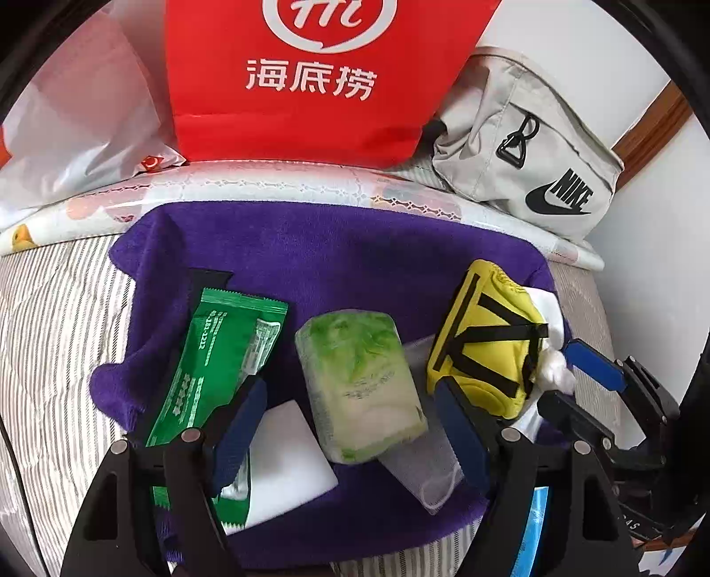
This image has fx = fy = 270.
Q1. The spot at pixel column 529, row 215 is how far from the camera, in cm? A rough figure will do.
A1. 25 centimetres

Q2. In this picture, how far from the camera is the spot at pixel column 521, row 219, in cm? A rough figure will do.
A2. 26 centimetres

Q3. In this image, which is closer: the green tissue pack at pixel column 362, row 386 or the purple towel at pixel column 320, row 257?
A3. the green tissue pack

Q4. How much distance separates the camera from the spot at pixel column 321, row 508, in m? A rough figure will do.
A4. 0.13 metres

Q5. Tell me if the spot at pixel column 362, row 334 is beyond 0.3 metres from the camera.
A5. no

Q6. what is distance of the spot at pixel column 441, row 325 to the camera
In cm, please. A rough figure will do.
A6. 18 centimetres

